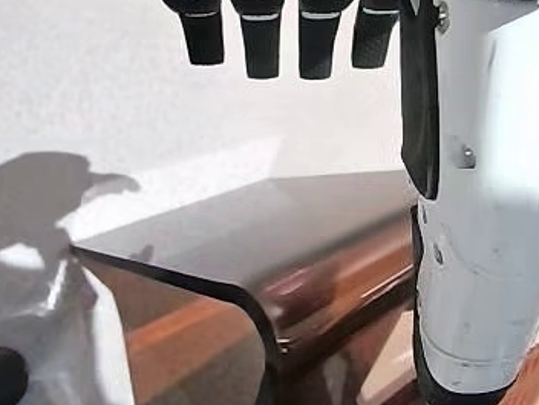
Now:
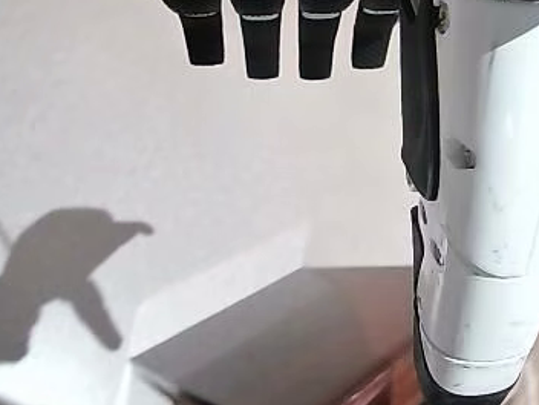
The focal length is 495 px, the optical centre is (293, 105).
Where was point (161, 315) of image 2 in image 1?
[111, 204]
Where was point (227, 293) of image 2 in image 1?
[186, 192]
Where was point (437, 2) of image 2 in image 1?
on the gripper
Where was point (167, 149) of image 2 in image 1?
[134, 32]
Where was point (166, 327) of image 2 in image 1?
[115, 217]
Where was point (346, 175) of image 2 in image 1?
[324, 93]
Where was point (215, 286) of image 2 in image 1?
[173, 182]
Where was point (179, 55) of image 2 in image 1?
out of view
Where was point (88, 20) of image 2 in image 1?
out of view
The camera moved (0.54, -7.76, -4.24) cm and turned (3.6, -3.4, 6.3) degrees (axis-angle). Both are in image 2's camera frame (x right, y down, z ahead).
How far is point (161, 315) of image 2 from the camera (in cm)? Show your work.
Same point in image 1: (111, 204)
Lens distortion: small
Corrected for the turn = (111, 204) rotated by (-3.6, 3.4, -6.3) degrees = (155, 252)
Parallax in y = 252 - 315 = -63 px
Pixels from centre = 252 - 105 = 147 px
Depth = (focal length * move down - pixels from centre * move ahead) / parallax = (495 * (-7.76) - 147 * (-4.24)) / (-63) = (-3841.2 - (-623.28)) / (-63) = -3217.92 / (-63) = 51.1 cm
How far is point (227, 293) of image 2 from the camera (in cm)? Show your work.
Same point in image 1: (186, 192)
Lens distortion: small
Corrected for the turn = (186, 192) rotated by (-3.6, 3.4, -6.3) degrees = (227, 233)
Parallax in y = 233 - 293 = -60 px
Pixels from centre = 233 - 105 = 128 px
Depth = (focal length * move down - pixels from centre * move ahead) / parallax = (495 * (-7.76) - 128 * (-4.24)) / (-60) = (-3841.2 - (-542.72)) / (-60) = -3298.48 / (-60) = 55.0 cm
